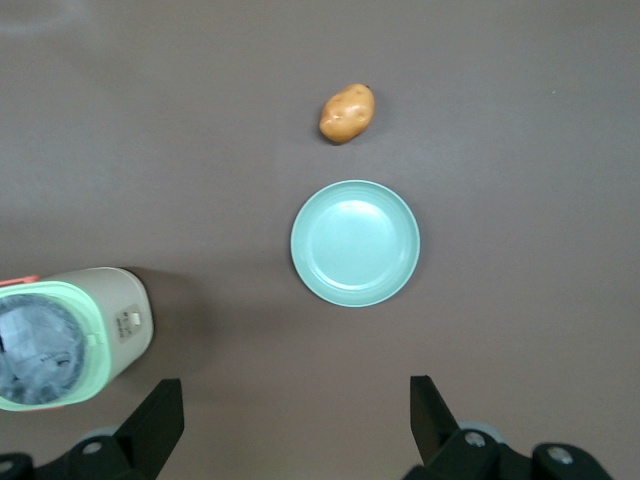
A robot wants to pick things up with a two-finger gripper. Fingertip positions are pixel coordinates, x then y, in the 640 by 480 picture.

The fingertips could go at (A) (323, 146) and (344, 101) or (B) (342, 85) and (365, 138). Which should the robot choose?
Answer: B

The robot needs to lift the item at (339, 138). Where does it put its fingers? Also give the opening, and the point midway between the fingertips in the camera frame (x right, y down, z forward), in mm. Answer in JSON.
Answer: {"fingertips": [[332, 90], [362, 140]], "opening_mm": 86, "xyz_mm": [34, -187, 578]}

